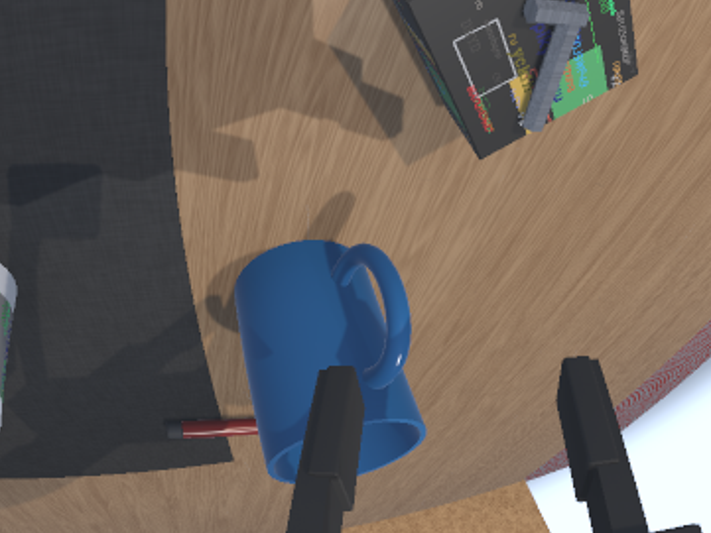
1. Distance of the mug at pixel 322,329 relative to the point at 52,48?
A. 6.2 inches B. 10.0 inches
A
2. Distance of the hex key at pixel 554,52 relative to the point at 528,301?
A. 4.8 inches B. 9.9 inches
B
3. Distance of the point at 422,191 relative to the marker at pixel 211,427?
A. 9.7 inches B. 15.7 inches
A
